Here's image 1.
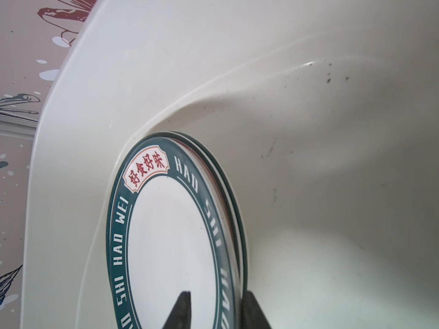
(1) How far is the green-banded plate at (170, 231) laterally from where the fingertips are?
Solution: left by 3.4 centimetres
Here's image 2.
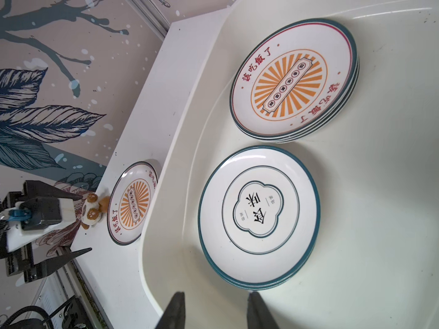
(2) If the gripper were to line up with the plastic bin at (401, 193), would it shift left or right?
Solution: right
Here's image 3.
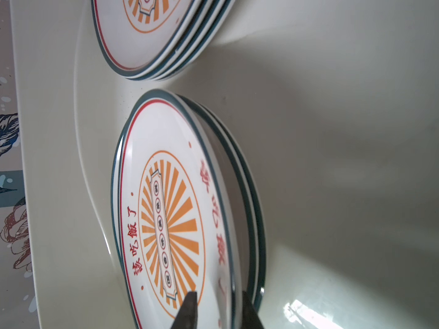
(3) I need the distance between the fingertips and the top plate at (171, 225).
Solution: 7.2 centimetres
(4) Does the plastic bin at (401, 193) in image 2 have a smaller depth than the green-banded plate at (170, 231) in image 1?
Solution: no
